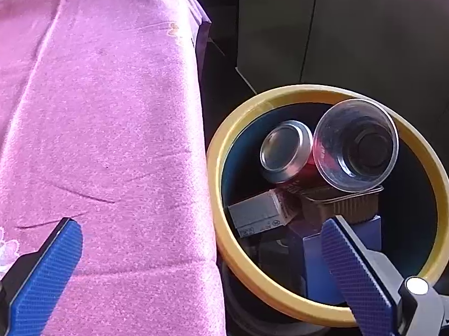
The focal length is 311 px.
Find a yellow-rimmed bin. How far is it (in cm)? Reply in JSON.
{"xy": [446, 209], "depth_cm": 19.9}
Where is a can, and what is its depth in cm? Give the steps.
Position in the image: (283, 153)
Opposite edges: (279, 124), (297, 192)
Apparent size = √((297 − 279)² + (192 − 124)²) = 70 px
Physical size ≈ 6.8 cm
Distance = focal length × physical size ÷ apparent size = 311 × 6.8 ÷ 70 = 30.2 cm
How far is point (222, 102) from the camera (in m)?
1.166
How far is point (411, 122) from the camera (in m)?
0.484
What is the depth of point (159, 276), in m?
0.143
